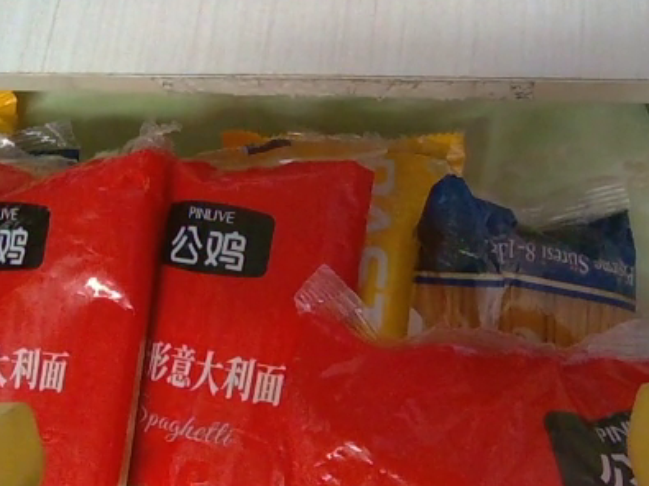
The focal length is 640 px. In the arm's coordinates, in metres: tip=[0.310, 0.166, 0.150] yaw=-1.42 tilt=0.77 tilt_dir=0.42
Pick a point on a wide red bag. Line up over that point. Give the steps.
Wide red bag: at (447, 419)
Going straight down, the gripper lands at: (393, 406)
Gap right in the image ≈ 0.012 m
Gap up in the image ≈ -0.004 m
Image right, in the arm's axes = (cos(yaw), sin(yaw)) = (cos(-1.42), sin(-1.42)) = (0.150, -0.989)
Image up, in the arm's axes = (-sin(yaw), cos(yaw)) = (0.989, 0.150)
Move = gap right × image right + gap up × image up = 0.012 × (0.150, -0.989) + (-0.004) × (0.989, 0.150) = (-0.002, -0.012) m
Goal = tip + move = (0.310, 0.166) + (-0.002, -0.012) = (0.308, 0.154) m
Length of the move = √((-0.002)² + (-0.012)²) = 0.012 m
Lined up before the move (within 0.02 m)? 0.012 < 0.02, so yes
